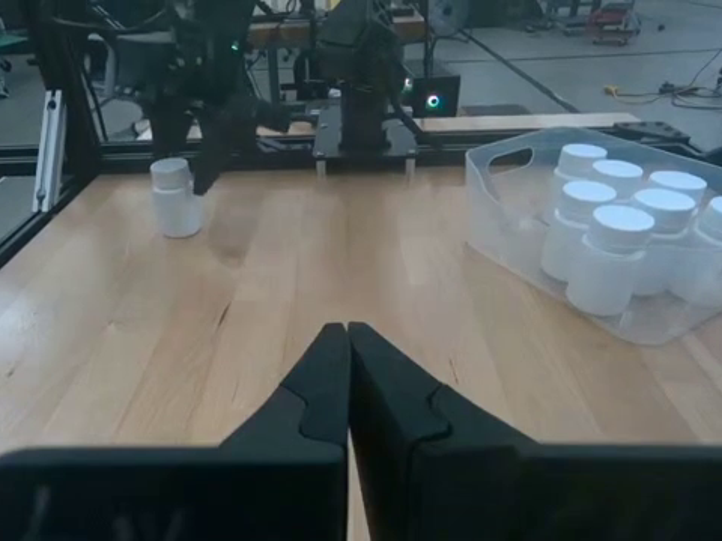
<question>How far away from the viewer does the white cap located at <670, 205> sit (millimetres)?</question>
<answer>340 mm</answer>
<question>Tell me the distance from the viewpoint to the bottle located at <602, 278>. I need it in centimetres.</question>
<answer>34 cm</answer>
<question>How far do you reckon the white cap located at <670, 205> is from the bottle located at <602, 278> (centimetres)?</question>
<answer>7 cm</answer>
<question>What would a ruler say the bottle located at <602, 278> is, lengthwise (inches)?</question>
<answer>3 in</answer>
